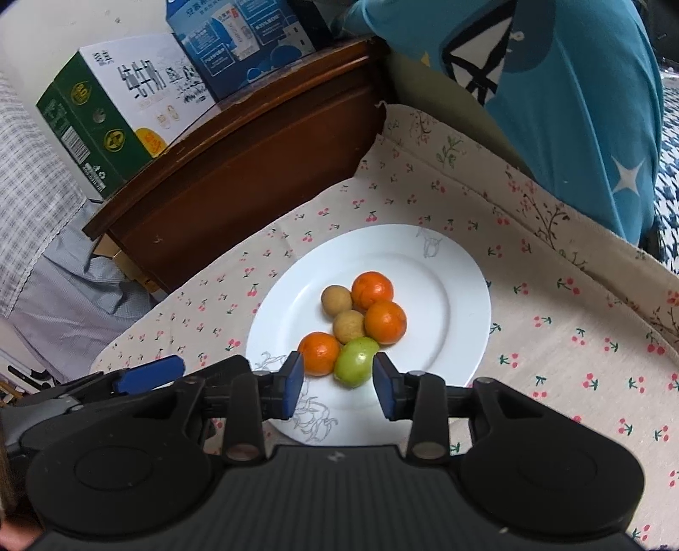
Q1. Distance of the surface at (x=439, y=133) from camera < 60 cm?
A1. yes

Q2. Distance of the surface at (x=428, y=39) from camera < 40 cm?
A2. yes

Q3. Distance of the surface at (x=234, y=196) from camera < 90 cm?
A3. yes

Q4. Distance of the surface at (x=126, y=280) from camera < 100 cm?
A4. yes

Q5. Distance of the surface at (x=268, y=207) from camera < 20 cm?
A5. no

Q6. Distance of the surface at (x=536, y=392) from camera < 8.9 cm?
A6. no

